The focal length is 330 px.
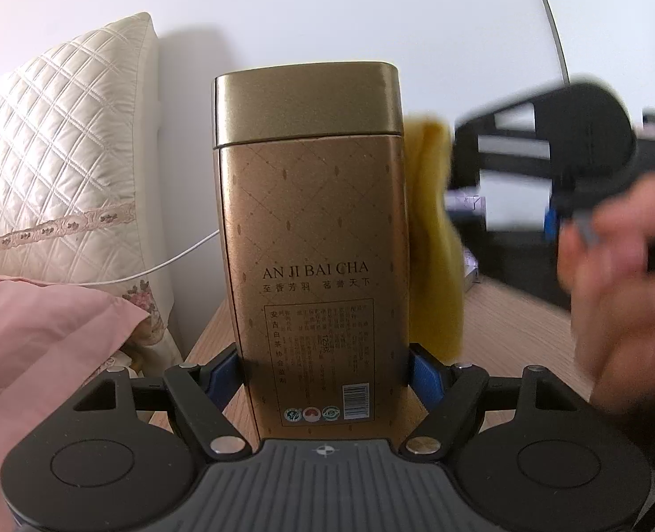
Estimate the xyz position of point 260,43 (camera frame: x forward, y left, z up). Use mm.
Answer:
(590, 142, 466)

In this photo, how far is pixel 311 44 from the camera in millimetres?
606

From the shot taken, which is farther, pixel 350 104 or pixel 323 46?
pixel 323 46

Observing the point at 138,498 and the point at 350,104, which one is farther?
the point at 350,104

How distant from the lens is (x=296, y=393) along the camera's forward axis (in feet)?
0.380

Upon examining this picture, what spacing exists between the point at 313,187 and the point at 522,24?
0.938 m

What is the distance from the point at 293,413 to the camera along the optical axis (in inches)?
4.62

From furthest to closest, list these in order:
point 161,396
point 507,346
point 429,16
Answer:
1. point 429,16
2. point 507,346
3. point 161,396

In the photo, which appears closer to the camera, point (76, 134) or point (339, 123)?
point (339, 123)

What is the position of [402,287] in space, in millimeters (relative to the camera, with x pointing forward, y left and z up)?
(113, -25, -7)

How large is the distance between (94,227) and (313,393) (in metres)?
0.554

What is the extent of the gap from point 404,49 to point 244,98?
2.303ft

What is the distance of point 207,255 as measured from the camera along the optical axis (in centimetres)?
67.2

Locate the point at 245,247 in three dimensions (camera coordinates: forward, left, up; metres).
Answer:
(0.107, 0.026, 0.006)

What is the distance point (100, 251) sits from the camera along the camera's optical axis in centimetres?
49.4

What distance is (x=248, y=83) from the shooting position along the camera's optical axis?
0.096m

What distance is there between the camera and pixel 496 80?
2.125 feet

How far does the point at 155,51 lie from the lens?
543 millimetres

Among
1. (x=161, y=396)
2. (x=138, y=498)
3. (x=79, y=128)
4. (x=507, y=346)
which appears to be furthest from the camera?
(x=79, y=128)

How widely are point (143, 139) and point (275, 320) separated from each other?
583 mm

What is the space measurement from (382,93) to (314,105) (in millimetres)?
23

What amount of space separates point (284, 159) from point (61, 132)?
0.614m

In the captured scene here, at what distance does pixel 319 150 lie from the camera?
101 mm
